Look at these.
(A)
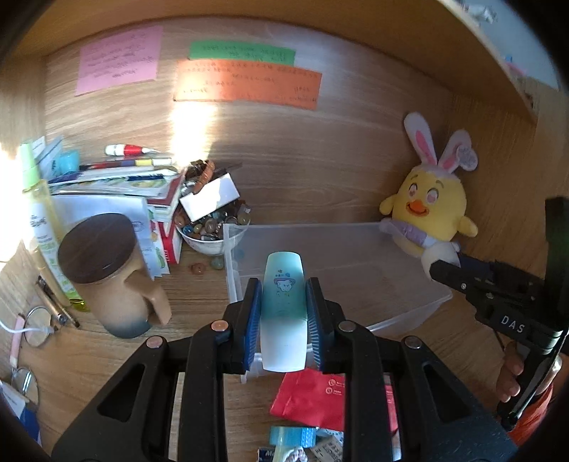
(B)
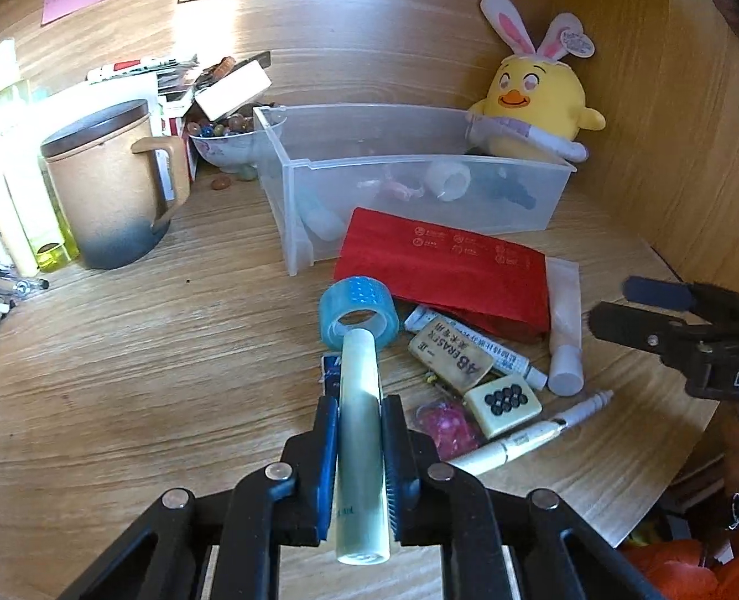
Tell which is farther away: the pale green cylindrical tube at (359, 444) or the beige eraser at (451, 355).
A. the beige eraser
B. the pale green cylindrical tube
A.
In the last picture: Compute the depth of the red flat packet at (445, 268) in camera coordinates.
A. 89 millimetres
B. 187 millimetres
B.
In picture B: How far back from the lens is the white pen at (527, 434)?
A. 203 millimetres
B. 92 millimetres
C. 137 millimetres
C.
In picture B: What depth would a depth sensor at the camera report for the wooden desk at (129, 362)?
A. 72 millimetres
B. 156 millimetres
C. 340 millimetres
B.
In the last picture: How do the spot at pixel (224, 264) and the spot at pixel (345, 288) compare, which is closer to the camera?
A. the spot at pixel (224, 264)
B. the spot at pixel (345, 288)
B.
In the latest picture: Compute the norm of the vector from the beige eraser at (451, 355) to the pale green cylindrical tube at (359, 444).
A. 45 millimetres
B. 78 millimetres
B.
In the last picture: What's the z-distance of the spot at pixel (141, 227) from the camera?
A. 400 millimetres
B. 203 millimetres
B.
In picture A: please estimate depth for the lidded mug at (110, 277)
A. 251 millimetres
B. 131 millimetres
B.
